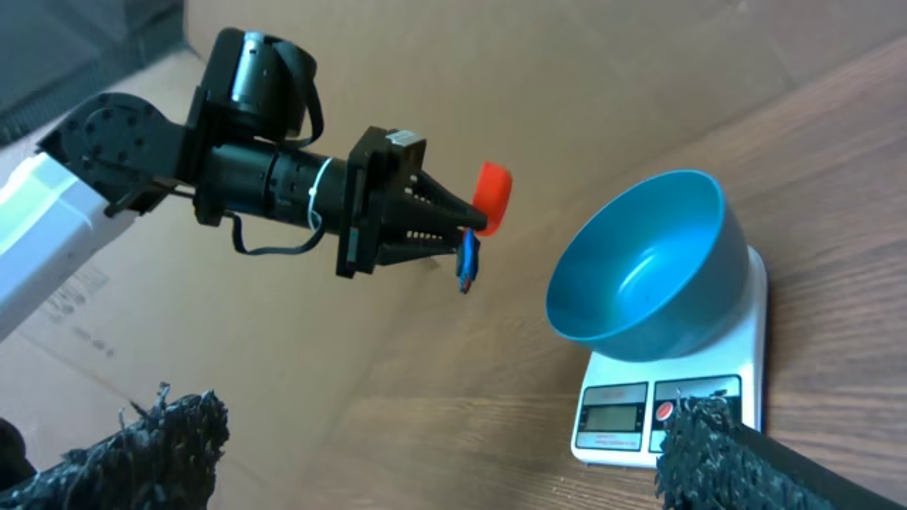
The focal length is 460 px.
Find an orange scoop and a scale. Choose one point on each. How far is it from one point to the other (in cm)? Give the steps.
Orange scoop: at (496, 179), depth: about 37.0 cm
Scale: at (631, 391), depth: about 37.4 cm
Difference in the image plane: about 20.5 cm
Depth difference = 37.4 - 37.0 = 0.4 cm
Total distance = sqrt(difference in the image plane^2 + depth difference^2) = sqrt(20.5^2 + 0.4^2) = 20.5 cm
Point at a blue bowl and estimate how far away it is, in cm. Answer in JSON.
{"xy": [654, 267], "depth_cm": 41.9}
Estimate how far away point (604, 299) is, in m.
0.44
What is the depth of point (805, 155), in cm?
42.1
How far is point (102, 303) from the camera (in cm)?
82.4
